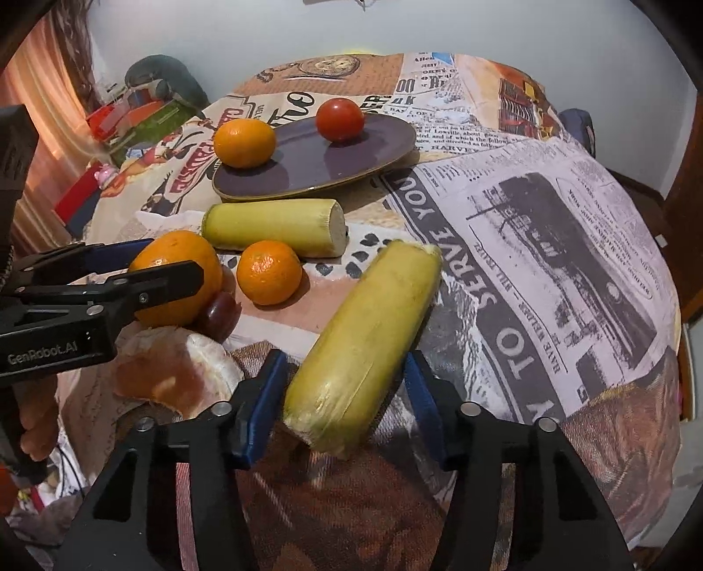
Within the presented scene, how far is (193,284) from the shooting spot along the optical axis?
0.125m

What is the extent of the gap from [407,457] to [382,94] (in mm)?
476

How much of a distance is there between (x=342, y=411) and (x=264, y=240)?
103 mm

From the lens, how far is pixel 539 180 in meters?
0.176

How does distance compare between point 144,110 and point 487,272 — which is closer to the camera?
point 487,272

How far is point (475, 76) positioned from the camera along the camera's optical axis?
298 mm

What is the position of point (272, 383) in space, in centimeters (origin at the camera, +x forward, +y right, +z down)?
(9.4, -2.6, 3.4)

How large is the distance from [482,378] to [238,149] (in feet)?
0.850

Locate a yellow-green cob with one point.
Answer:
(365, 343)

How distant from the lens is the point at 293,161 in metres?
0.239

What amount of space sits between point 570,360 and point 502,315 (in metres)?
0.049

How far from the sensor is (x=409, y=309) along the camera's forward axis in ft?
0.378

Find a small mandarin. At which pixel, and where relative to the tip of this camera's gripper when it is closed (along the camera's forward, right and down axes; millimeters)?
(269,272), offset (8, -40, -46)

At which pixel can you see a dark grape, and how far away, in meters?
(218, 310), 0.141 meters

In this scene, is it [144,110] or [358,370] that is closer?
[358,370]

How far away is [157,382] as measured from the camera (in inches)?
4.49

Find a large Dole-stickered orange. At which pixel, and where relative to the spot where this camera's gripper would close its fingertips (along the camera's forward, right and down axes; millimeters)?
(177, 250), offset (3, -95, -60)

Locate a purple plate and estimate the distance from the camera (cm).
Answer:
(387, 145), 21.8 cm

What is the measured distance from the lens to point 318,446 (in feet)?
0.291

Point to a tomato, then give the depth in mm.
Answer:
[339,119], 221 mm

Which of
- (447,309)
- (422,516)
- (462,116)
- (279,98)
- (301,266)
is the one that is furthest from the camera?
(279,98)

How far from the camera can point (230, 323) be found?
0.146 meters

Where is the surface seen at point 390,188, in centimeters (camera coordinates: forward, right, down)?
(19.5, 3.6, -7.8)
